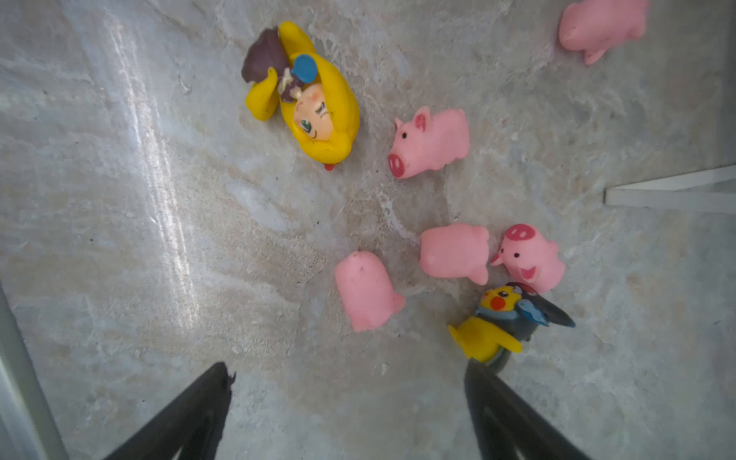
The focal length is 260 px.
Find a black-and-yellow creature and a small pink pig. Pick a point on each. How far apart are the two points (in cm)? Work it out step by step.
Black-and-yellow creature: pixel (512, 310), depth ≈ 15.6 cm
Small pink pig: pixel (430, 141), depth ≈ 13.0 cm
Offset in the image plane ≈ 10.5 cm
Depth offset = 15.6 - 13.0 = 2.6 cm
Total distance = √(offset in the image plane² + depth offset²) = √(10.5² + 2.6²) = 10.8 cm
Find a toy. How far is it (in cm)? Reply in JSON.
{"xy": [596, 23], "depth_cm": 15.3}
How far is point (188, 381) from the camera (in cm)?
14.9
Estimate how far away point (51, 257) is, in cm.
12.4
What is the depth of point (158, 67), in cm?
12.3
